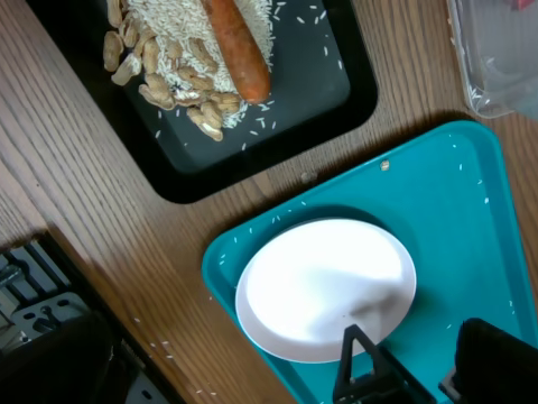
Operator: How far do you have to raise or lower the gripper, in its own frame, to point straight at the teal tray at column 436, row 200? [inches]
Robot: 3.2 down
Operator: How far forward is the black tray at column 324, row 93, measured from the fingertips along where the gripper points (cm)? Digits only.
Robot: 23.8
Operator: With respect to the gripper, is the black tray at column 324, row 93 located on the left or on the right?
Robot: right
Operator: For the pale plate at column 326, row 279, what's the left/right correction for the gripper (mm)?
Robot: 44 right
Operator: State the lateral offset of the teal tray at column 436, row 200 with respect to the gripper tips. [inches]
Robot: 5.9 right
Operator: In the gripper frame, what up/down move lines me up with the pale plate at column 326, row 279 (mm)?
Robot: 167 down
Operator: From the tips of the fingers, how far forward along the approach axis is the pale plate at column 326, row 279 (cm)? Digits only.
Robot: 23.7
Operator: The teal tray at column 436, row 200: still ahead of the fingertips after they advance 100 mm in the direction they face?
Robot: yes
